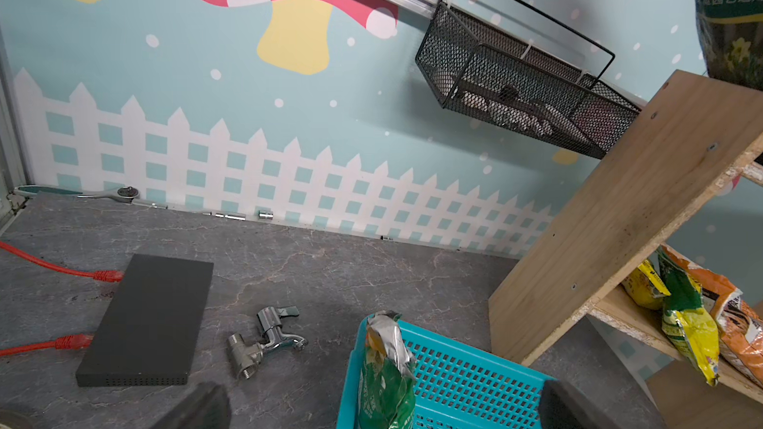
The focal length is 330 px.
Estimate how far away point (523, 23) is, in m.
0.557
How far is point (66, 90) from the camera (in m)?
0.456
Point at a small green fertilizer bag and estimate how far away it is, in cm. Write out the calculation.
Position in the image: (386, 381)
Endpoints: (357, 413), (413, 417)
Size in the image = √((413 − 357)² + (417 − 413)²) = 56 px
Real size ≈ 5.3 cm
Depth = focal length × real size / size in the image = 330 × 5.3 / 56 = 31.2 cm
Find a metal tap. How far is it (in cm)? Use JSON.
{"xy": [246, 355], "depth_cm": 40.6}
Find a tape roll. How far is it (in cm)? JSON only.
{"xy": [1, 424], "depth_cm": 28.5}
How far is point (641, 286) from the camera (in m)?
0.462
